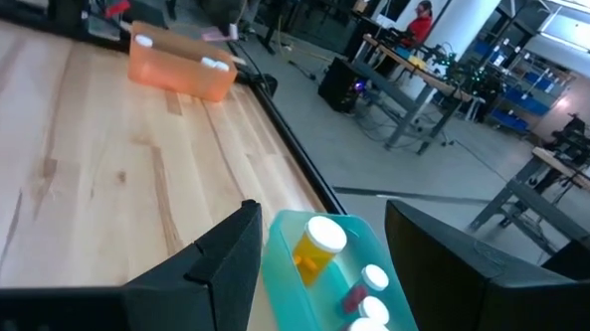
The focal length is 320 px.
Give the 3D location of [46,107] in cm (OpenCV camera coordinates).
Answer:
(-30.9, -7.2, 40.6)

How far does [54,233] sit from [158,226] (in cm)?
8.7

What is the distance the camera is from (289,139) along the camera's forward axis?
609 mm

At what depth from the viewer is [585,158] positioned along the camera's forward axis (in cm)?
233.1

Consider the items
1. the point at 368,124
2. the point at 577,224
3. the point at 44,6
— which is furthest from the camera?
the point at 368,124

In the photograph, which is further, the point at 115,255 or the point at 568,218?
the point at 568,218

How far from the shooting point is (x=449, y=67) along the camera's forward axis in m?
3.344

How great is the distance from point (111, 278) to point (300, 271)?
0.179m

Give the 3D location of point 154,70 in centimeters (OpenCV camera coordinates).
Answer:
(-23.5, -16.0, 54.6)

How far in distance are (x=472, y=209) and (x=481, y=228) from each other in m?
0.336

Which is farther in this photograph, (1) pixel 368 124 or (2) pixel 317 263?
(1) pixel 368 124

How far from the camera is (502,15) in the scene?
4314 millimetres

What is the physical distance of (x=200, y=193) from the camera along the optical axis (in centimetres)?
40.5

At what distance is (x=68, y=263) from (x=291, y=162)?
13.95 inches

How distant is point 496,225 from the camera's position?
284.7 cm

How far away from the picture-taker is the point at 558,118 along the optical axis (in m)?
4.642

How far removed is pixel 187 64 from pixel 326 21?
4872 millimetres

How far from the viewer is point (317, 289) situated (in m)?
0.362

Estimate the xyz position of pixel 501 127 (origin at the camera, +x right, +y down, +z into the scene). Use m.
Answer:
(3.330, -0.608, 5.135)

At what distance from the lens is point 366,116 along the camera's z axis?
12.227 feet

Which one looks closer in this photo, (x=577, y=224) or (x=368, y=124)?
(x=577, y=224)

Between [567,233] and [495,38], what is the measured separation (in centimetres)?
325.1

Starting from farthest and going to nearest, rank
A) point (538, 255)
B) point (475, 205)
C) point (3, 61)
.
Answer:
point (475, 205)
point (538, 255)
point (3, 61)
